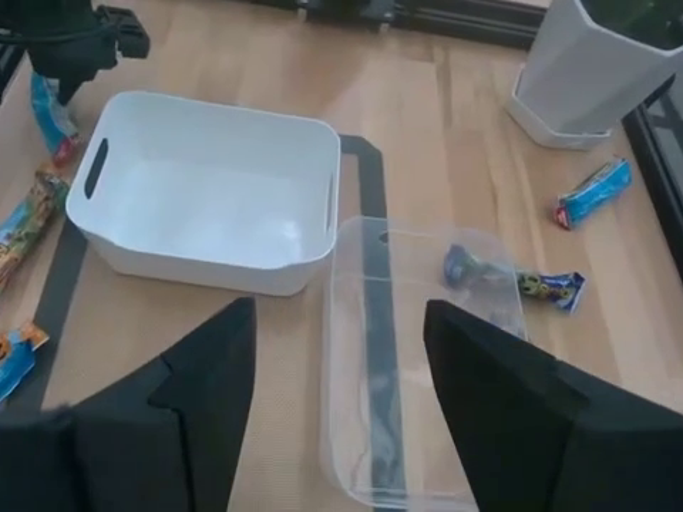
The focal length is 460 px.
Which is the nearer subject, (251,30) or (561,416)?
(561,416)

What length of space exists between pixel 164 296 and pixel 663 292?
1.589 ft

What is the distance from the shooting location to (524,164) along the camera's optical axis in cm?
54.4

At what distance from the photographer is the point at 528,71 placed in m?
0.55

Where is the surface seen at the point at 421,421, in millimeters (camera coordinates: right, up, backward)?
(63, -132, -378)

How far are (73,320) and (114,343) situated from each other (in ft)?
0.13

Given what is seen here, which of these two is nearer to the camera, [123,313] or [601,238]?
[123,313]

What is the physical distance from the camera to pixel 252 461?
33.4cm

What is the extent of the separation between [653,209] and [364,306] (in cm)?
36.7

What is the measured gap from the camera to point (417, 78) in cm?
57.9

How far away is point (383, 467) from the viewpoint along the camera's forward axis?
354mm

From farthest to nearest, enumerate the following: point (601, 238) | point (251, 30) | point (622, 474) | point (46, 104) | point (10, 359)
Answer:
point (251, 30) → point (601, 238) → point (46, 104) → point (10, 359) → point (622, 474)

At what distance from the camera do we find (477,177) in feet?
1.71

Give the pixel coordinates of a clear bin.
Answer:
(401, 384)

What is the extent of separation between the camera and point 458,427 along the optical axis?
0.302 feet

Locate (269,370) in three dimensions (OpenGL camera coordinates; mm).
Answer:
(-58, -92, -368)

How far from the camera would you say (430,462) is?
1.194 ft

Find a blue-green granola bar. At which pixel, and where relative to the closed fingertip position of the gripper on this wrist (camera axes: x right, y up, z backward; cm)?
[54, 121], offset (-26.7, 14.4, -29.7)

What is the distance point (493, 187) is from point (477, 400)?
0.47 meters
